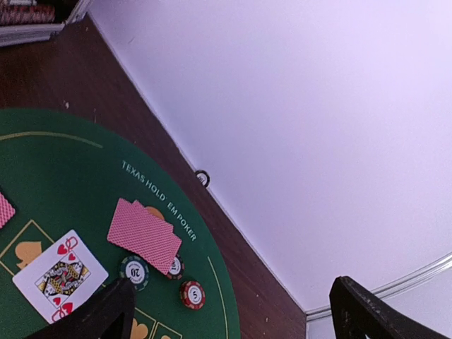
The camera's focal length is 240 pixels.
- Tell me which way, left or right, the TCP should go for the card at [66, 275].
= left
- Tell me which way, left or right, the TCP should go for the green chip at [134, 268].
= left
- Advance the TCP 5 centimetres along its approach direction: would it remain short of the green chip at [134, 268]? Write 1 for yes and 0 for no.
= 1
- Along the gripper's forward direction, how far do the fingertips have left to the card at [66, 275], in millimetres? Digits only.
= 59
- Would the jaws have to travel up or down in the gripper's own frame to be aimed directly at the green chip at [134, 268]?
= down
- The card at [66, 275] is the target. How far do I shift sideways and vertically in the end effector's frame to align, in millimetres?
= left 159 and down 80
